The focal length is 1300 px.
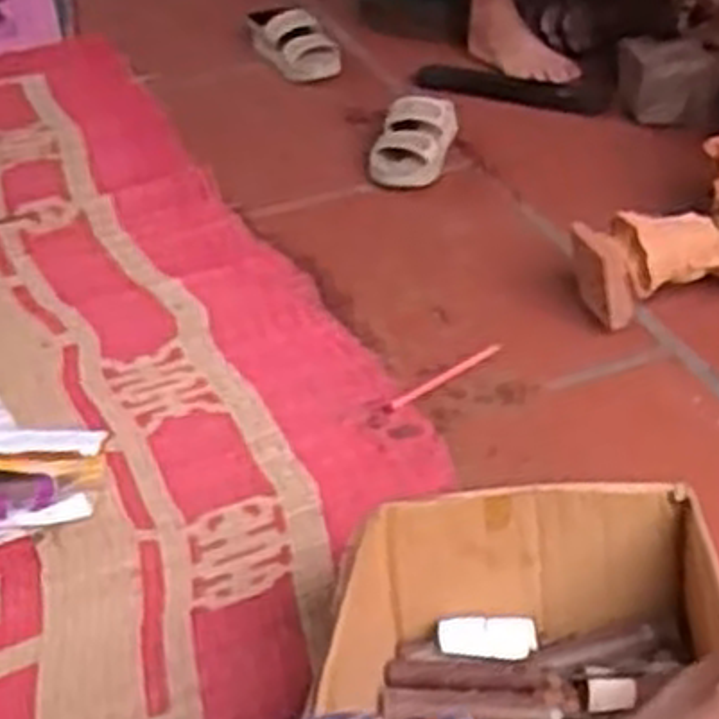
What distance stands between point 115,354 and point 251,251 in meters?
0.22

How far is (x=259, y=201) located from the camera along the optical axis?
1.61 m

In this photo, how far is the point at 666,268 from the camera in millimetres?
1246

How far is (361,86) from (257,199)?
37.7 cm

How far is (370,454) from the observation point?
1.17 meters

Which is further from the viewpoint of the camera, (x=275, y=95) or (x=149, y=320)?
(x=275, y=95)

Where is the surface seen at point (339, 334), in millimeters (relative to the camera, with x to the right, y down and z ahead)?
(-20, -27, 1333)

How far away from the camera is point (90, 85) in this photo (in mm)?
1918

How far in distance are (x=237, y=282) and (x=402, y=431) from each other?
343 mm

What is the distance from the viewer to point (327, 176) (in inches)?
63.97

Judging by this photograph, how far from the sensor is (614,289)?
124.0 cm

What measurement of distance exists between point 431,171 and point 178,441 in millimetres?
560

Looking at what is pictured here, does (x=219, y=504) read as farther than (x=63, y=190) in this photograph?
No

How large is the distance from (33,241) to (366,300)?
424 mm

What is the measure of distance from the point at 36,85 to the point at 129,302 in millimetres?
655

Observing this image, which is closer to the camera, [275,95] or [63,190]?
[63,190]

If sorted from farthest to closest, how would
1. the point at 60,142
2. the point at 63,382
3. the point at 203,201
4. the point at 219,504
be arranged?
the point at 60,142 > the point at 203,201 > the point at 63,382 > the point at 219,504

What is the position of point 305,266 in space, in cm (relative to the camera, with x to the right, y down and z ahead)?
(-6.0, -10.6, 146.4)

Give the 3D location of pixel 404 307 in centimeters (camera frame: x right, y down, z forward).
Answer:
(4.8, -5.6, 138.6)

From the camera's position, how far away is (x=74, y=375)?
1.33 meters

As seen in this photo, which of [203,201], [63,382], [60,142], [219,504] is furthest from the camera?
[60,142]

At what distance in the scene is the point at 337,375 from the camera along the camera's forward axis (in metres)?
1.26

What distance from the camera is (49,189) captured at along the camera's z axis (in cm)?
168.3
